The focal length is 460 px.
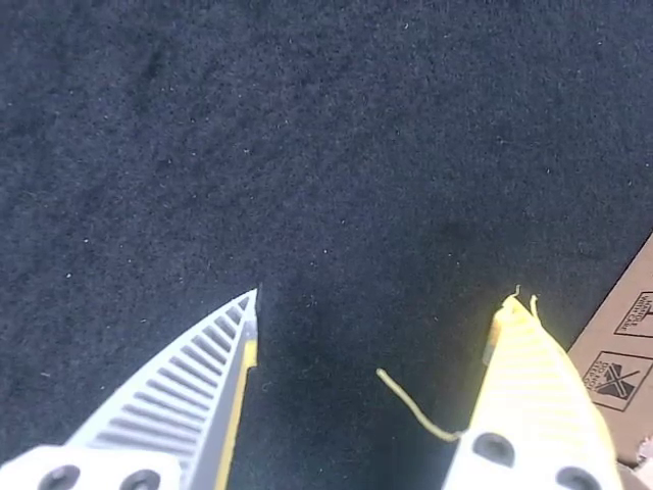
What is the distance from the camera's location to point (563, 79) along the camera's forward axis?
0.657 feet

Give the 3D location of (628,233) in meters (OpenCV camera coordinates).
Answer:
(0.134, -0.002, 0.199)

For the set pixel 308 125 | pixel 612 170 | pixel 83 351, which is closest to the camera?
pixel 83 351

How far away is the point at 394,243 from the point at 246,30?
9.4 centimetres

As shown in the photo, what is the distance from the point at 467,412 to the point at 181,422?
4.93 inches

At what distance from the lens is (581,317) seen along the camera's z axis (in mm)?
189

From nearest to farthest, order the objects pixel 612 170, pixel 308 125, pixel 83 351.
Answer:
pixel 83 351, pixel 308 125, pixel 612 170

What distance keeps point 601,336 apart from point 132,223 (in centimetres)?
17.7

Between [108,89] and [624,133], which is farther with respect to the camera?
[624,133]

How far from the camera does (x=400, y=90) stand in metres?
0.18

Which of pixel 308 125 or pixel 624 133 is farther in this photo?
pixel 624 133

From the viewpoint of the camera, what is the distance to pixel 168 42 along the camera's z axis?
0.530 feet

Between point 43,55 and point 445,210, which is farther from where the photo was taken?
point 445,210

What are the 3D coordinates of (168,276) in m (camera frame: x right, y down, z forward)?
(-0.048, 0.012, 0.154)

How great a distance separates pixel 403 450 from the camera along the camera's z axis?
0.544 feet

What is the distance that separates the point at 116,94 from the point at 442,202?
0.12 m

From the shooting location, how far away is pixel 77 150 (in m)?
0.15

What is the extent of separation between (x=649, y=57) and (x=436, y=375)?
17.9 centimetres

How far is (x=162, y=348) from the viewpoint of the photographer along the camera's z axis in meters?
0.15

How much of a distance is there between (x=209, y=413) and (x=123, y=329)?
75 mm

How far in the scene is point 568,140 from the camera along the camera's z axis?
0.20 metres

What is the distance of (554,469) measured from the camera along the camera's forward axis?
0.227 ft

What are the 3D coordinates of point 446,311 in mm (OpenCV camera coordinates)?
(50, 28, 176)
